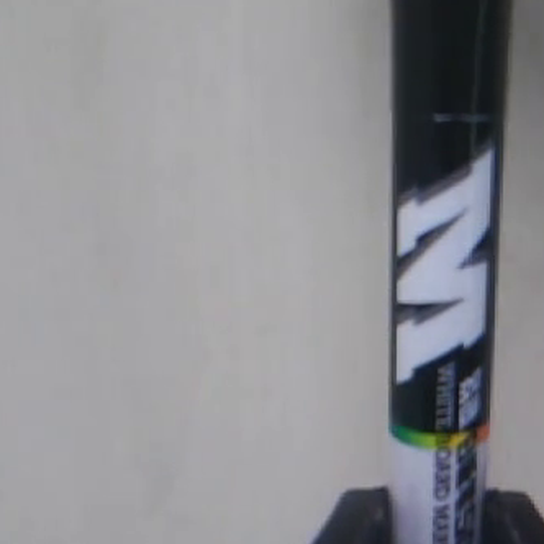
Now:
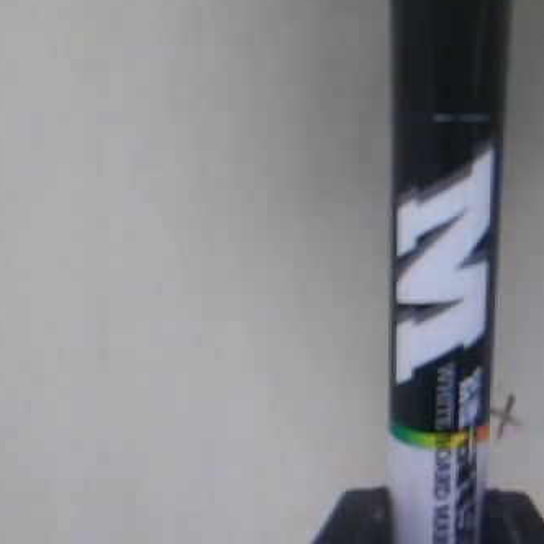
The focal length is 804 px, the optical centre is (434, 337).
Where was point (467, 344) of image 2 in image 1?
moved
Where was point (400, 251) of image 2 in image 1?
moved
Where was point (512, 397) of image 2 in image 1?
out of view
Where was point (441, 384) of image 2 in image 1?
moved
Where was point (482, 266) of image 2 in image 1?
moved
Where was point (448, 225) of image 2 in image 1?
moved
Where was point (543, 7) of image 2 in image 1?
out of view
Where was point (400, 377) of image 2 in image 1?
moved
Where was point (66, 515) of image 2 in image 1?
out of view
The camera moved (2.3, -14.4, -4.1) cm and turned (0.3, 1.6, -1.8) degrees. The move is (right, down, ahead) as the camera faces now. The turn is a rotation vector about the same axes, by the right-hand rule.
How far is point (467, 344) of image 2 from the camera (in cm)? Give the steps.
Match in image 1: it moved, so can't triangulate
Estimated depth ≈ 9.7 cm
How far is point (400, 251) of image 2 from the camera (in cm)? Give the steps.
Match in image 1: it moved, so can't triangulate
Estimated depth ≈ 9.6 cm
